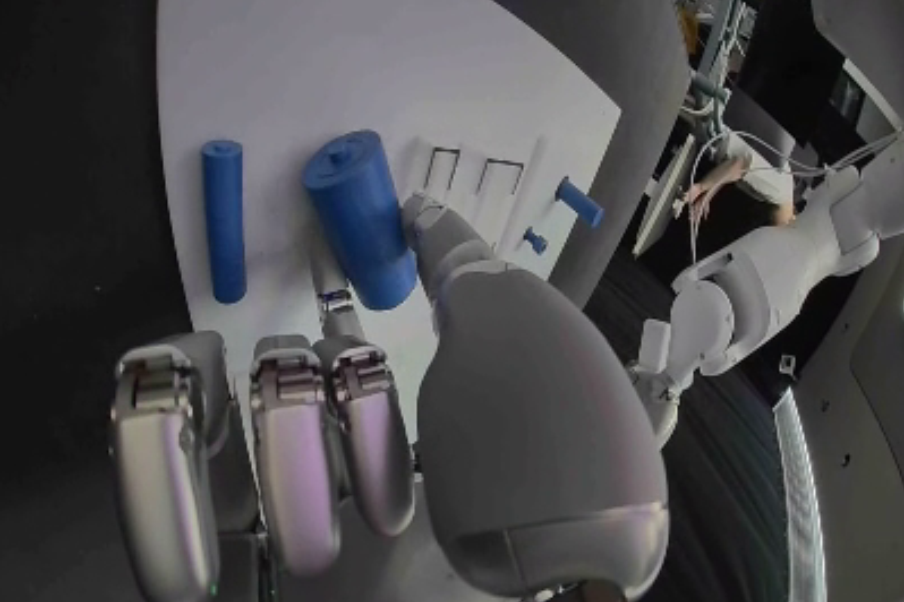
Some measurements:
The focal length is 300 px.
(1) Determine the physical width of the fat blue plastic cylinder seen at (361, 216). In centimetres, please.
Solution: 3.3 centimetres
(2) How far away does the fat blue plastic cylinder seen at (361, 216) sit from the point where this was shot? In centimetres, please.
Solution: 11.5 centimetres
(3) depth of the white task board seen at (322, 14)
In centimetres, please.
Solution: 8.8 centimetres
